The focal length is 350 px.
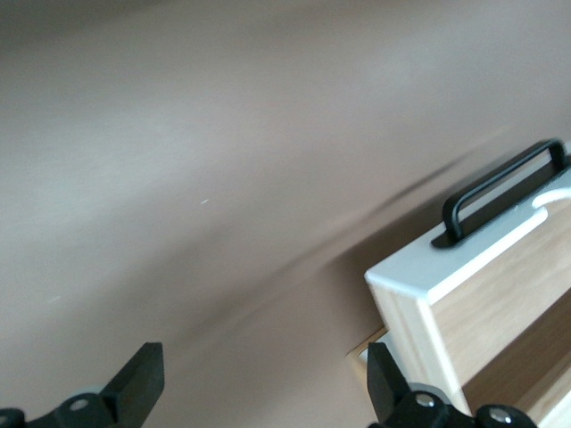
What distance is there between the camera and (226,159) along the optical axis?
14.74 inches

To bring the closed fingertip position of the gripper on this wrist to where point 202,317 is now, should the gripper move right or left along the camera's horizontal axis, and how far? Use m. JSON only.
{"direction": "left", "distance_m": 0.083}

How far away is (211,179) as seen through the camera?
1.215ft

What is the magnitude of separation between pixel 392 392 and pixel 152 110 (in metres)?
0.33

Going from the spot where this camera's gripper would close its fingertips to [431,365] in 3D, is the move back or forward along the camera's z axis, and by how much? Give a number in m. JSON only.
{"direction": "forward", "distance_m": 0.156}

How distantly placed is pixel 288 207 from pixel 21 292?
0.27m

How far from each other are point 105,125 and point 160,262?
14.4cm

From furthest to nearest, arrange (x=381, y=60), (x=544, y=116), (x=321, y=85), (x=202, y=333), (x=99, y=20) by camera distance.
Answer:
(x=544, y=116) → (x=381, y=60) → (x=321, y=85) → (x=202, y=333) → (x=99, y=20)

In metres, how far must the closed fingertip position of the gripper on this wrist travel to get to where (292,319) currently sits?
0.26

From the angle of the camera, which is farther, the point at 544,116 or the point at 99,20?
the point at 544,116

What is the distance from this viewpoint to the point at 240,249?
0.39m

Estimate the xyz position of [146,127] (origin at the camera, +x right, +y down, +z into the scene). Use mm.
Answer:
(-140, -89, 341)

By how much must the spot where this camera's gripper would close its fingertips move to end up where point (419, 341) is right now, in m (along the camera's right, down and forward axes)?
(0.132, 0.052, 0.153)

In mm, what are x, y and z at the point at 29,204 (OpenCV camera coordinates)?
(-234, -12, 310)

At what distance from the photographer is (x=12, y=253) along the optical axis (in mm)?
308

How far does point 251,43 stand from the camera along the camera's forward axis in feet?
1.22

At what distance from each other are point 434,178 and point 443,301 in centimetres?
20.5

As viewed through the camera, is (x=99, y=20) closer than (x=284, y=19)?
Yes

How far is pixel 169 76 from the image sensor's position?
0.34 m

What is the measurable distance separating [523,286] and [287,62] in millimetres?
375

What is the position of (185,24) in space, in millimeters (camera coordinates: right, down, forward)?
(-104, -195, 345)

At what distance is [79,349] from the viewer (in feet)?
1.10

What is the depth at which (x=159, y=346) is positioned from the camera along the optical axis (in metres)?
0.14

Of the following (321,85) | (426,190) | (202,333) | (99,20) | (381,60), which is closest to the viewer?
(99,20)

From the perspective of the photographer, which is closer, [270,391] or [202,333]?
[202,333]

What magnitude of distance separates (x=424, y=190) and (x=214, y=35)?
1.086 feet

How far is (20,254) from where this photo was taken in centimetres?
31.0
